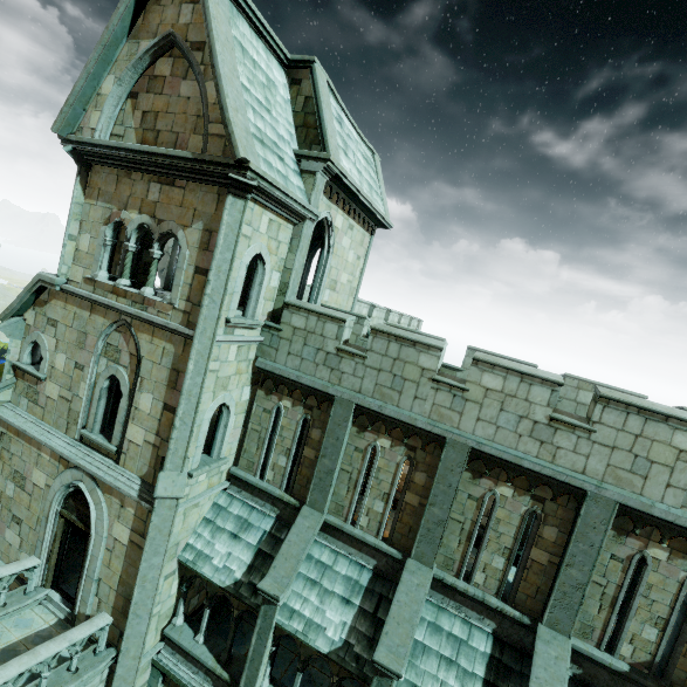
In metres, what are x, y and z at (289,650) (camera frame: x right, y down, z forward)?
(-1.77, 10.27, 12.66)

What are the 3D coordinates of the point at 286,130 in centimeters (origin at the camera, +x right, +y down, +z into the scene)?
(-169, -637, 1123)

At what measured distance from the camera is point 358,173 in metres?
13.7

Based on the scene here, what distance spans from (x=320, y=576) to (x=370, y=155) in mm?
15905

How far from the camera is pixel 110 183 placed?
35.5 ft

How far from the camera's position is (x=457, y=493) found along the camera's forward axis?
9507 millimetres

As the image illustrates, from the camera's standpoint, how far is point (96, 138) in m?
10.4

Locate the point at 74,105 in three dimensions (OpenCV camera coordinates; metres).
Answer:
(-7.30, -6.46, 10.42)

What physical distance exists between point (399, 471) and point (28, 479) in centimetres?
1129

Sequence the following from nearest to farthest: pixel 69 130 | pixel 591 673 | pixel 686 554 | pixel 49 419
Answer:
pixel 686 554 < pixel 591 673 < pixel 69 130 < pixel 49 419

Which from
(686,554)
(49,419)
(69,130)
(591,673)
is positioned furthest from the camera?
(49,419)

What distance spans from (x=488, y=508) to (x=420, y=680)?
17.1 ft

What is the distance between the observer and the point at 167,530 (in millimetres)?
9779

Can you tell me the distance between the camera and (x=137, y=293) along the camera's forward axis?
10240mm

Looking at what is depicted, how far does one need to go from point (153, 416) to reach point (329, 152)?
29.3 feet

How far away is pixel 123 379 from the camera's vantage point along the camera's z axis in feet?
34.9

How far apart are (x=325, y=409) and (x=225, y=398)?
9.54 feet

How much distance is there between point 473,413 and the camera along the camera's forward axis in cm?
916

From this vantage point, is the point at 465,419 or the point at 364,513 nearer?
the point at 465,419

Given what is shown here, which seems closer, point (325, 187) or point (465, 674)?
point (465, 674)

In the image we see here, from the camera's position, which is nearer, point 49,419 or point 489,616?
point 489,616

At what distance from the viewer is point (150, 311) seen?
402 inches

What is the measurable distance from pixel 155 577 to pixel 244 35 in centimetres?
1428
